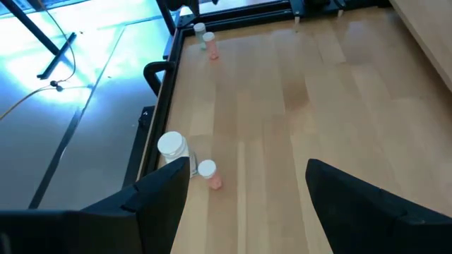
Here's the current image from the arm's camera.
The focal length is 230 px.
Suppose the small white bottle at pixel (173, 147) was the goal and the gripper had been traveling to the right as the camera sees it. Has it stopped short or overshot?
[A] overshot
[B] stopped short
A
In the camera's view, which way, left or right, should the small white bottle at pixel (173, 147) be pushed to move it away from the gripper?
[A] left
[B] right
A
